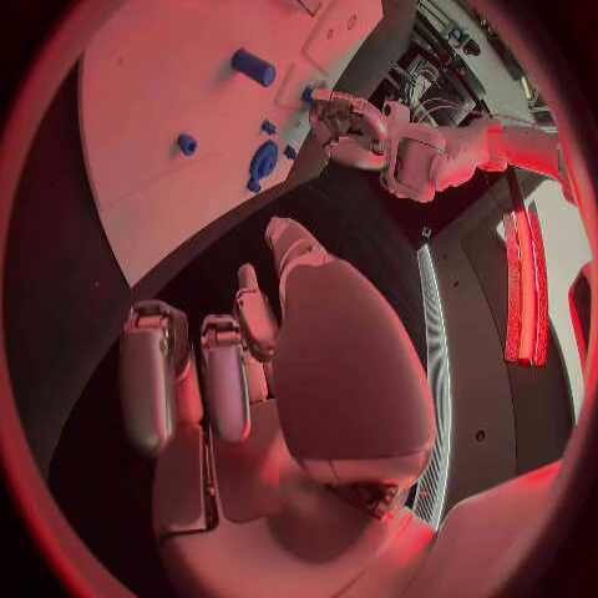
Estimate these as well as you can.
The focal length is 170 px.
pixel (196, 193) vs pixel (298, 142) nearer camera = pixel (196, 193)
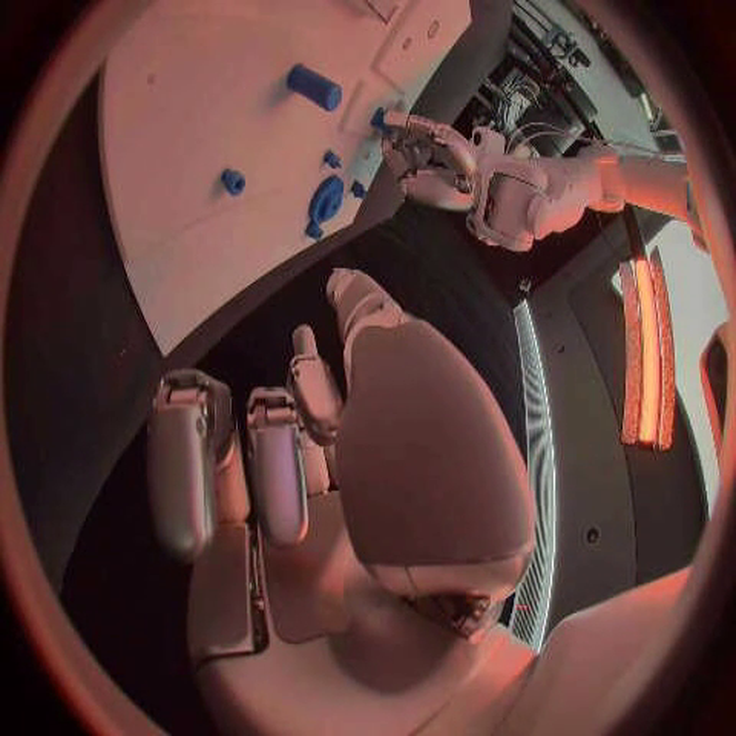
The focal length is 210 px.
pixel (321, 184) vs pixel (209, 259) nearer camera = pixel (209, 259)
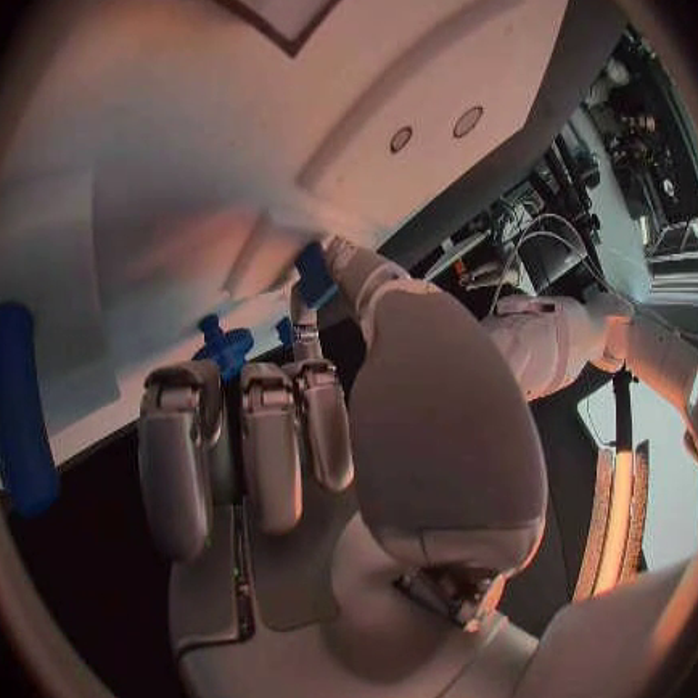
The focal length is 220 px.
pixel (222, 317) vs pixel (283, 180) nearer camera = pixel (283, 180)
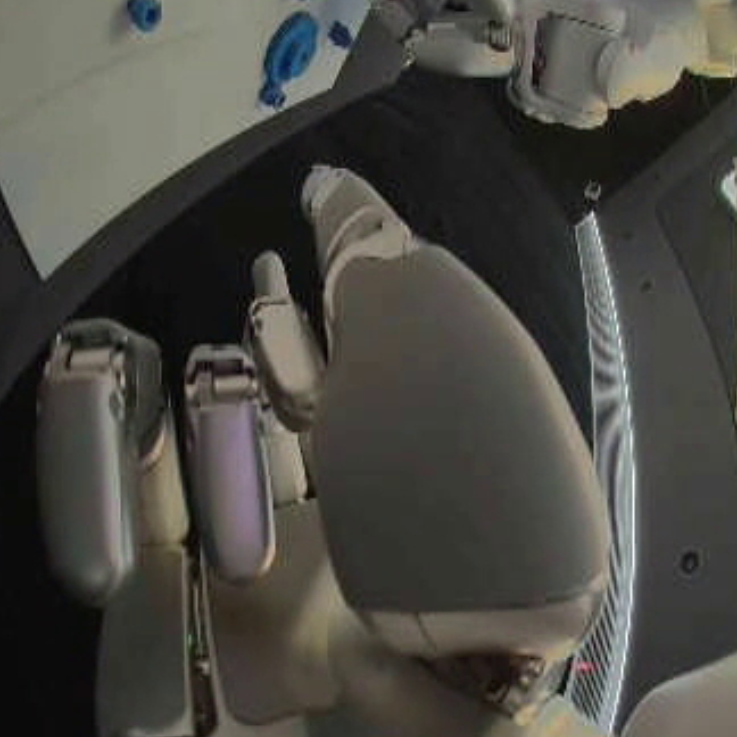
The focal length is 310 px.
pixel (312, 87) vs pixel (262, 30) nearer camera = pixel (262, 30)
